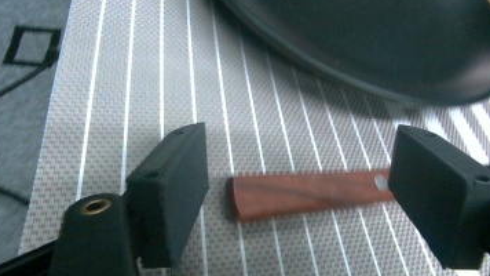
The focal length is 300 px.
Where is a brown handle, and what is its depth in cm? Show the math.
Pixel: (269, 196)
Edge pixels: (309, 174), (313, 210)
Apparent span = sqrt((313 - 309)**2 + (210 - 174)**2) = 36 px
Actual span ~ 1.3 cm
Distance = focal length * actual span / apparent span = 300 * 1.3 / 36 = 10.8 cm
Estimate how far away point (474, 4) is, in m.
0.212
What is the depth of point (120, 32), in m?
0.135
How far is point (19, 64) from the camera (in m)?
0.775
